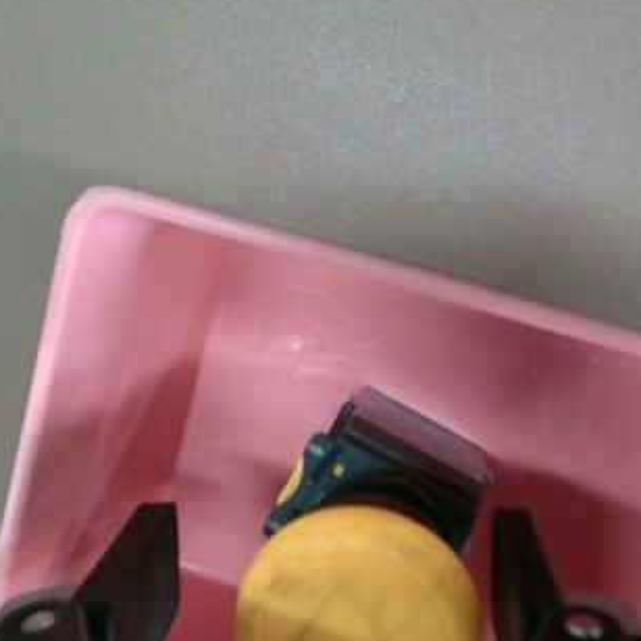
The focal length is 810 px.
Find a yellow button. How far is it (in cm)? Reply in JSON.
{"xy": [356, 617], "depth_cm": 11.9}
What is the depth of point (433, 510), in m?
0.148
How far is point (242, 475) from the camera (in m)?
0.204
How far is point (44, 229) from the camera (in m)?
0.206
